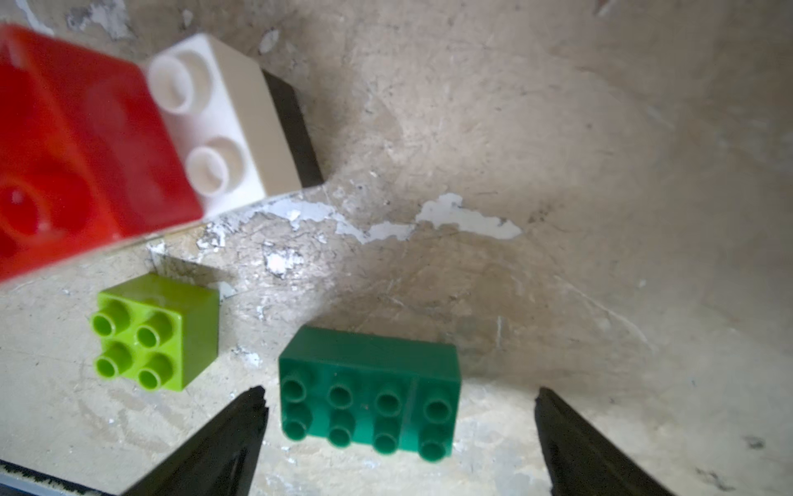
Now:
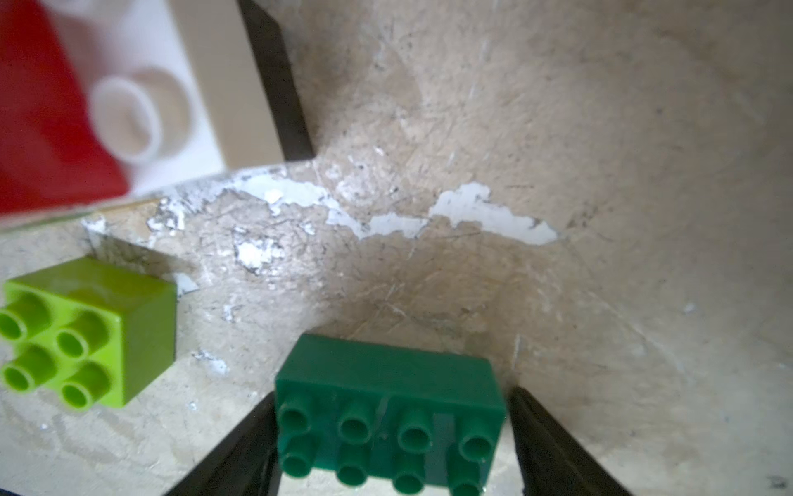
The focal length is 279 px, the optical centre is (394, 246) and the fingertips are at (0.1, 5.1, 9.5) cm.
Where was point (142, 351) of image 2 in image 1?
[195, 345]
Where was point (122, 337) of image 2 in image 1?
[182, 331]
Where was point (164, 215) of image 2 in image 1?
[209, 236]
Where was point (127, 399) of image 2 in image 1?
[183, 384]
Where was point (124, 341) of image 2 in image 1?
[183, 335]
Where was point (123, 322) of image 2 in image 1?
[183, 319]
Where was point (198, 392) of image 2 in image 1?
[236, 382]
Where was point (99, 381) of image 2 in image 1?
[166, 367]
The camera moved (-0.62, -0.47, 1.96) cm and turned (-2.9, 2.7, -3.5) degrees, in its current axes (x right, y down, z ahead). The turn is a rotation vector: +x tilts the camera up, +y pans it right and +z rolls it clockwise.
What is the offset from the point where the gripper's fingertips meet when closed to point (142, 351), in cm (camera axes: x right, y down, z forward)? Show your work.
Same point in image 1: (195, 345)
Lens distortion: small
Corrected for the turn = (195, 345) rotated by (2.9, -2.7, 3.5) degrees = (172, 320)
Parallax in y = 320 - 351 = -31 px
Pixels from centre = 320 - 246 = 74 px
Depth = (focal length * move down - pixels from centre * move ahead) / parallax = (279 * (-0.47) - 74 * 1.96) / (-31) = (-131.13 - 145.04) / (-31) = -276.17 / (-31) = 8.9 cm
Right of the camera ≈ -8.1 cm
Down from the camera ≈ 3.1 cm
Offset = (right, down, depth) - fingertips = (-8.1, 3.1, 8.9) - (0.1, 5.1, 9.5) = (-8.2, -2.0, -0.6) cm
Between the fingers? no
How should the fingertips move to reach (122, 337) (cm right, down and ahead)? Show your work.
Same point in image 1: (182, 331)
Lens distortion: small
Corrected for the turn = (182, 331) rotated by (2.9, -2.7, 3.5) degrees = (159, 305)
Parallax in x = 159 - 122 = 37 px
Pixels from centre = 159 - 394 = -235 px
Depth = (focal length * move right - pixels from centre * move ahead) / parallax = (279 * (-0.62) - (-235) * 1.96) / 37 = (-172.98 - (-460.6)) / 37 = 287.62 / 37 = 7.8 cm
Right of the camera = (x - centre x) * depth / focal length = (122 - 394) * 7.8 / 279 = -7.6 cm
Down from the camera = (y - centre y) * depth / focal length = (337 - 246) * 7.8 / 279 = 2.5 cm
Offset = (right, down, depth) - fingertips = (-7.6, 2.5, 7.8) - (0.1, 5.1, 9.5) = (-7.7, -2.6, -1.7) cm
Between the fingers? no
